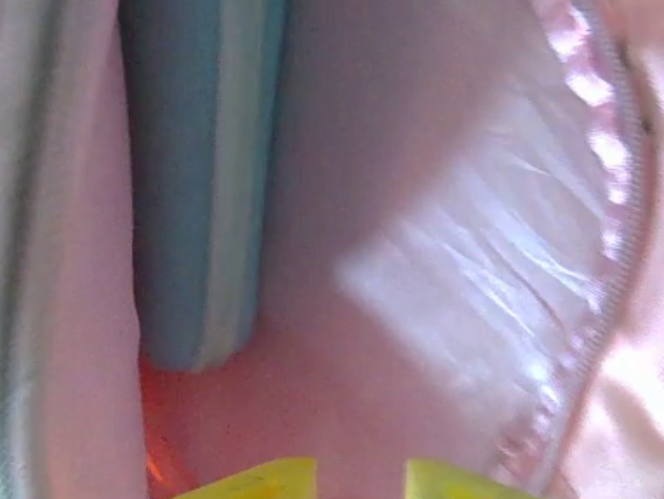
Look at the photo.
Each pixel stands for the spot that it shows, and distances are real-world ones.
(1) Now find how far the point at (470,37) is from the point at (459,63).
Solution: Approximately 0.3 inches
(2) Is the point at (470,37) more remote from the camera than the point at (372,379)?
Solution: No
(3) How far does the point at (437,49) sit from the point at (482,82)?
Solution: Approximately 0.6 inches
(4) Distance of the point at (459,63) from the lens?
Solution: Approximately 6.8 inches
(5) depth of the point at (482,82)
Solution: Approximately 6.7 inches
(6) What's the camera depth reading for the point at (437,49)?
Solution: Approximately 6.8 inches
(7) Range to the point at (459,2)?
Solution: Approximately 6.6 inches
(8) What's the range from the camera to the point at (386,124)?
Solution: Approximately 7.4 inches
